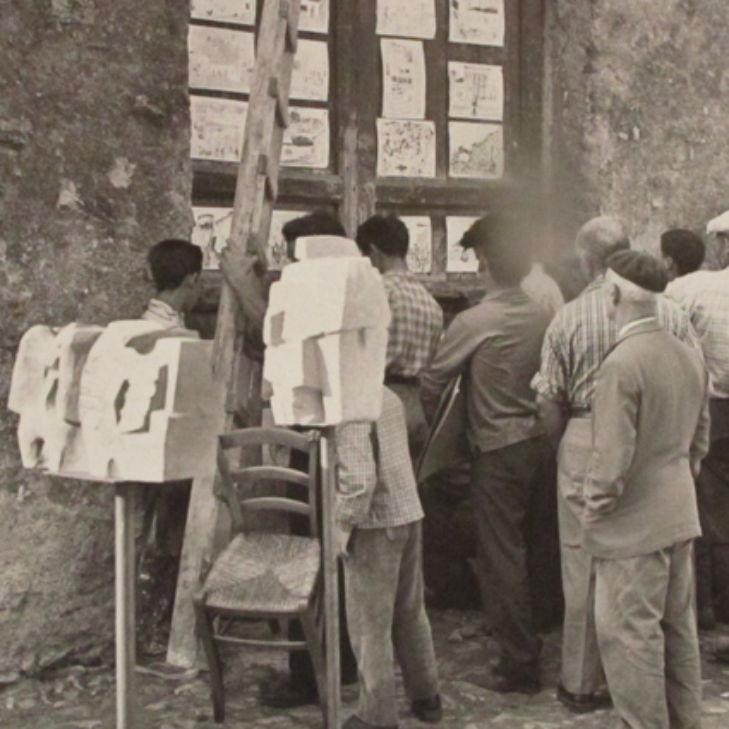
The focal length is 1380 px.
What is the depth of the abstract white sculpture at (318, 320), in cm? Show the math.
Endpoints: (331, 237), (320, 428)
Actual size: about 39.7 cm
Size in the image = sqrt((331 - 320)^2 + (428 - 237)^2) = 191 px
Distance = focal length * actual size / size in the image = 1380 * 39.7 / 191 = 286.8 cm
